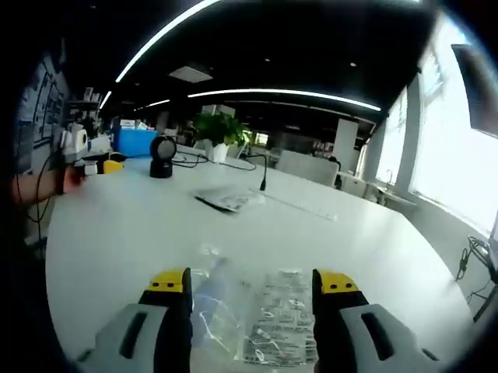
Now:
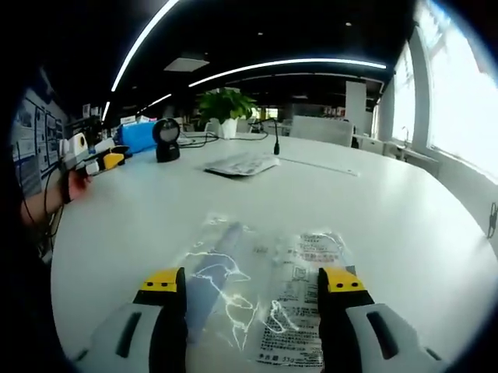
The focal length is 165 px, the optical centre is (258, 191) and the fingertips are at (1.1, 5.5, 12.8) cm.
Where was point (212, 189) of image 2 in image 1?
[201, 218]
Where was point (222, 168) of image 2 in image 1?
[212, 199]
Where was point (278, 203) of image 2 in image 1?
[260, 243]
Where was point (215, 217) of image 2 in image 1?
[207, 247]
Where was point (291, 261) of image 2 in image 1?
[270, 293]
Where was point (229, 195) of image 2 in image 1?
[217, 227]
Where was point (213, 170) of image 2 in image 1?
[203, 199]
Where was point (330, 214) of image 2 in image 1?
[305, 256]
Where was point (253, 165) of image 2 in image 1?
[240, 201]
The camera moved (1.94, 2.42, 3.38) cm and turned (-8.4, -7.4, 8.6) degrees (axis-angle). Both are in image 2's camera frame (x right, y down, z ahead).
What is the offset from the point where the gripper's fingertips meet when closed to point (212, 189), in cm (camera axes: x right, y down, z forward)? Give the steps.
In image 1: (201, 218)
Lens distortion: too large to triangulate
Depth by eye ≈ 27.4 cm
Right of the camera ≈ -7.8 cm
Down from the camera ≈ -0.4 cm
From the fingertips = (right, down, depth) - fingertips = (-7.8, -0.4, 27.4) - (1.1, 5.5, 12.8) = (-8.9, -5.9, 14.6) cm
Would closing now pinch that exact spot? no
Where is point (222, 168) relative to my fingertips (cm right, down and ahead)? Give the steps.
In image 1: (212, 199)
Lens distortion: too large to triangulate
Depth by eye ≈ 34.2 cm
Right of the camera ≈ -7.6 cm
Down from the camera ≈ -5.0 cm
From the fingertips = (right, down, depth) - fingertips = (-7.6, -5.0, 34.2) - (1.1, 5.5, 12.8) = (-8.7, -10.5, 21.4) cm
Would closing now pinch that exact spot? no
